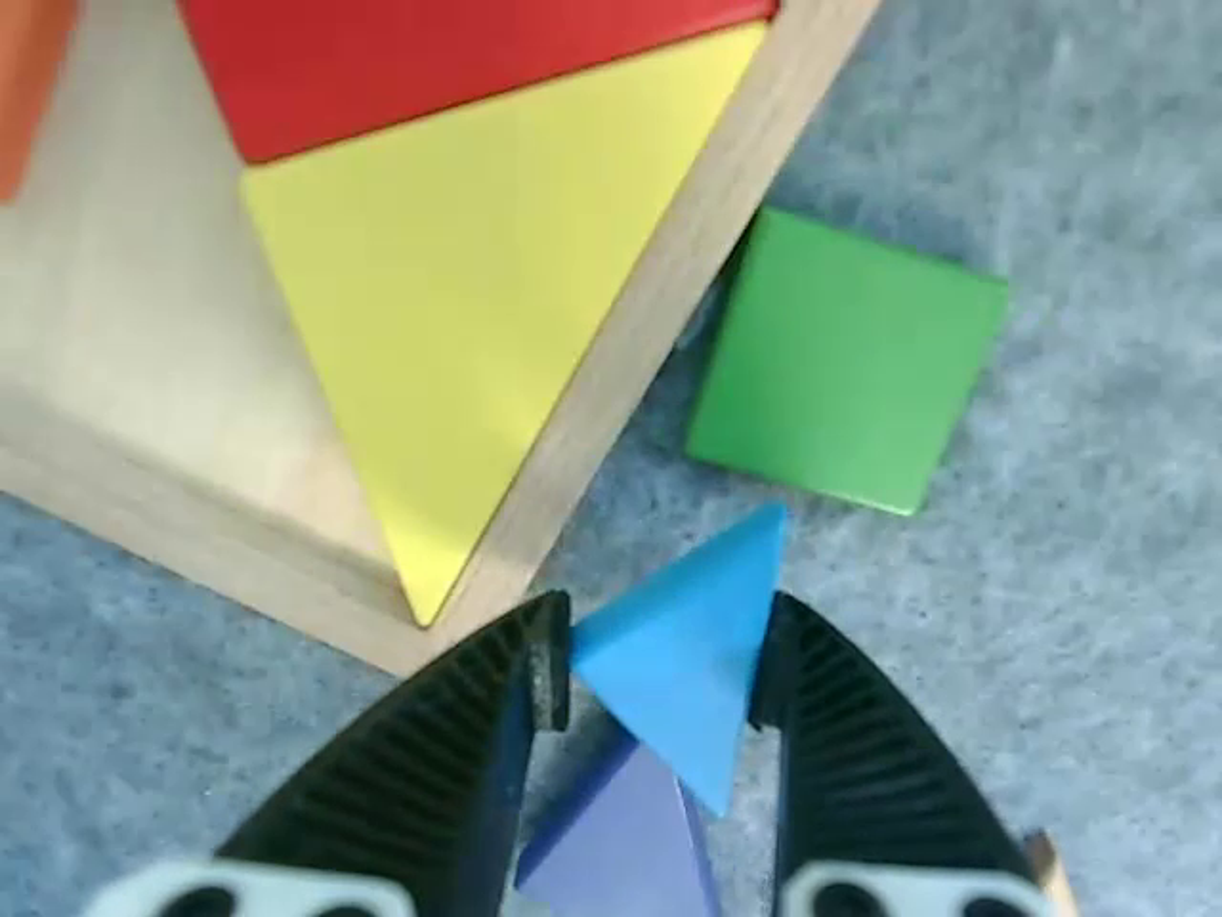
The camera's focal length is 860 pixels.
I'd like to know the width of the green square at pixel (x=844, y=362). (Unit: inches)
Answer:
1.4in
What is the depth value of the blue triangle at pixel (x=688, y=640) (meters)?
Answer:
0.110m
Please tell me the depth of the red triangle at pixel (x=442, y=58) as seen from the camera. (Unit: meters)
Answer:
0.104m
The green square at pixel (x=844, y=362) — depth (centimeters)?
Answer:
11.8cm
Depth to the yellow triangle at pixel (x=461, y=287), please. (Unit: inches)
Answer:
4.5in
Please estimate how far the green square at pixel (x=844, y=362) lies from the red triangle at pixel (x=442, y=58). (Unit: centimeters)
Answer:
6.4cm
